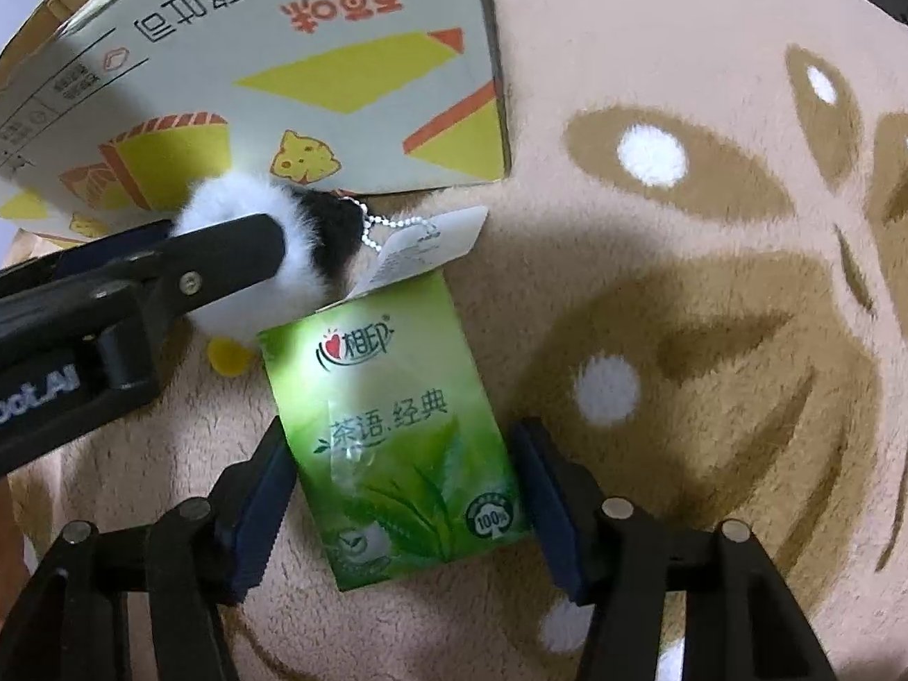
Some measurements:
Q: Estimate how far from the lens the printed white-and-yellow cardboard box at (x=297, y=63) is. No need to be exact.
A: Along the camera's viewing axis, the printed white-and-yellow cardboard box at (x=297, y=63) is 9 cm out.
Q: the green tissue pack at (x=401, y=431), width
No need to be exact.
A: For the green tissue pack at (x=401, y=431), the width is 5 cm.
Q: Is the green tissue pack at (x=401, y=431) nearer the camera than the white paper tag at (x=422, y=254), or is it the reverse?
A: Of the green tissue pack at (x=401, y=431) and the white paper tag at (x=422, y=254), the lower depth value goes to the green tissue pack.
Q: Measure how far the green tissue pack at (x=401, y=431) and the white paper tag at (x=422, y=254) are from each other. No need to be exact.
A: The distance of the green tissue pack at (x=401, y=431) from the white paper tag at (x=422, y=254) is about 5 cm.
